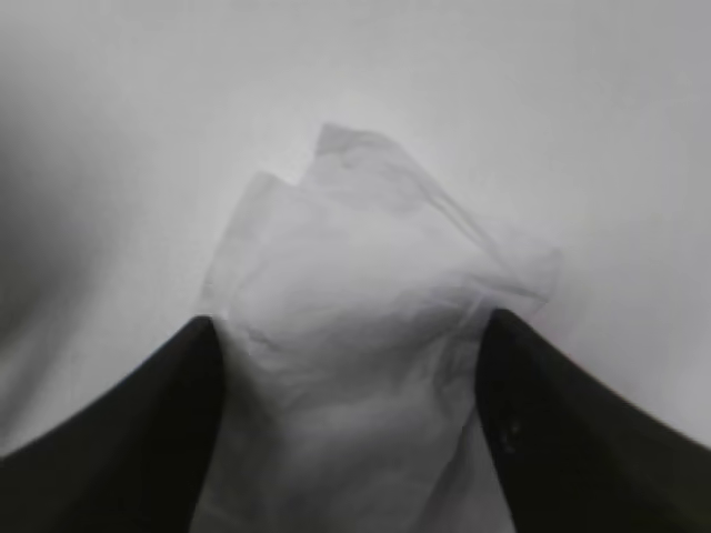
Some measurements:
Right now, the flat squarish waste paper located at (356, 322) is 0.4 in from the gripper tips.
